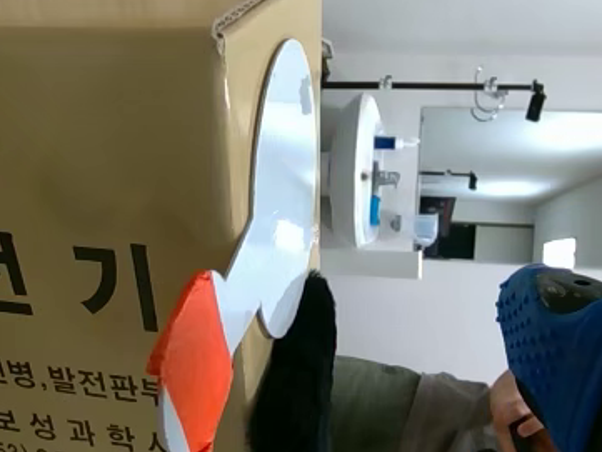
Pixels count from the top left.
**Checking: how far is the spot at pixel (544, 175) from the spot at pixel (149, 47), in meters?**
approx 2.609 m

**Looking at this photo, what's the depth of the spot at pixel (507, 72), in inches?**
It's 95.7 in away.

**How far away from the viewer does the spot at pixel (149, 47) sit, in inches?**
Maybe 4.1 in.

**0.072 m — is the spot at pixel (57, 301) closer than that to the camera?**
Nope

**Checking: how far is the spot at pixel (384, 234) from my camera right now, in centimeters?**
Roughly 245.5 cm.

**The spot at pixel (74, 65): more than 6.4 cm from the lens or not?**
Yep

